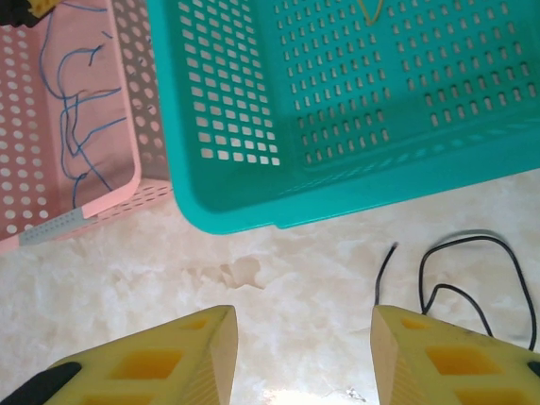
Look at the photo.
What direction should the gripper shift laterally to get closer to the pink basket at (30,150)?
left
In terms of the image's left and right, which way does the pink basket at (30,150) go to reach the teal basket at (305,113)?
right
Quick check: if the gripper pushes 370mm straight ahead, do the fingertips stop short of the teal basket at (305,113)?
no
